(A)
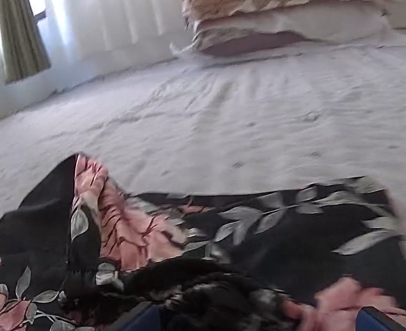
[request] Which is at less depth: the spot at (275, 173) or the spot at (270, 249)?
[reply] The spot at (270, 249).
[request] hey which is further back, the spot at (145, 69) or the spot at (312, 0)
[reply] The spot at (145, 69).
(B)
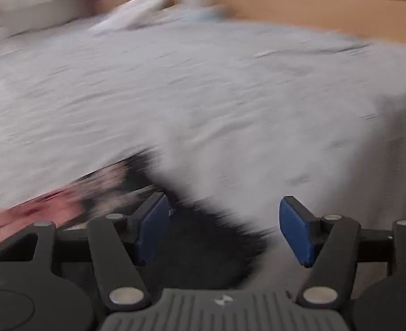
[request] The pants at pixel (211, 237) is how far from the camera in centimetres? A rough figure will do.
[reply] Around 22 cm.
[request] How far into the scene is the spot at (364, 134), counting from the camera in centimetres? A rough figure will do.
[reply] Around 32 cm.
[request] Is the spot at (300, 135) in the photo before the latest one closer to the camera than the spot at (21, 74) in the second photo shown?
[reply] Yes.
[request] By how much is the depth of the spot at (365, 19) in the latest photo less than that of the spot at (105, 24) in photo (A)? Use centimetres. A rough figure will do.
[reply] 105 cm.
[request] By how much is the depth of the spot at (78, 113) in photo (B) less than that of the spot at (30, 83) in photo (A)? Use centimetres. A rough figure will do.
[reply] 143 cm.
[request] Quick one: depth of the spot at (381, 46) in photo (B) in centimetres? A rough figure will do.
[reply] Around 62 cm.
